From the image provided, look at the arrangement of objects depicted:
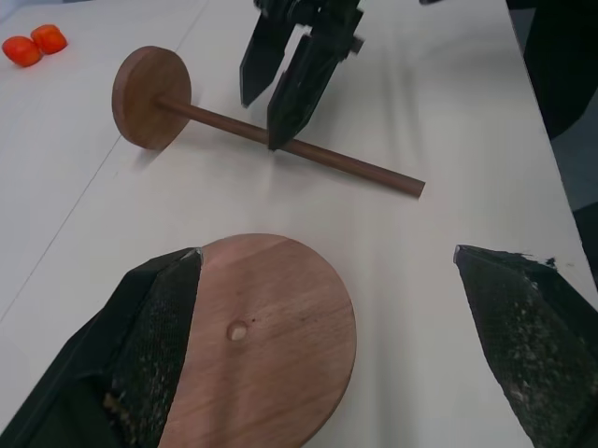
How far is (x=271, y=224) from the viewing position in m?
0.271

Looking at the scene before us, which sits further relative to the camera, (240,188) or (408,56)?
(408,56)

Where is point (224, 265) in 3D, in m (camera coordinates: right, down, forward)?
(-0.048, 0.027, 0.244)

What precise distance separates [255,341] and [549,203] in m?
0.213

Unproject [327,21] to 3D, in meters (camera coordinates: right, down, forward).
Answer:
(0.017, -0.118, 0.213)

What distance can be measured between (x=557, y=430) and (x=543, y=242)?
0.665ft

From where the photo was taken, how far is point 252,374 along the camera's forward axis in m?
0.200

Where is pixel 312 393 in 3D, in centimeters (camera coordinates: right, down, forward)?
(0.8, 8.7, 19.0)

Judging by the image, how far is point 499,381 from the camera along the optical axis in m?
0.082

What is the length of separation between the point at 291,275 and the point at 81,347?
17.5cm

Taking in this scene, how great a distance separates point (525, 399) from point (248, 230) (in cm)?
21.7

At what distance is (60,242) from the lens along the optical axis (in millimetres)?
303

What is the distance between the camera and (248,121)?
0.349 metres

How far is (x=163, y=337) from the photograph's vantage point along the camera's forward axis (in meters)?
0.075

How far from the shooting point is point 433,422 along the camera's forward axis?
0.604 feet

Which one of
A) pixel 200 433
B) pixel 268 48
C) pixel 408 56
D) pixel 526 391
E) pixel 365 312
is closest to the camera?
pixel 526 391

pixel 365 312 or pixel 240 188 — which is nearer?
pixel 365 312

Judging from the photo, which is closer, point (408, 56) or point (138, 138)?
point (138, 138)

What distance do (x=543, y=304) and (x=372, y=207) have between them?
0.201 metres

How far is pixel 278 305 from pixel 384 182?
4.67 inches

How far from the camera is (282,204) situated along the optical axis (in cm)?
28.0

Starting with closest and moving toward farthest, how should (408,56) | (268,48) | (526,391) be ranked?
(526,391)
(268,48)
(408,56)

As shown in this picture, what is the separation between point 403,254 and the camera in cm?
24.0
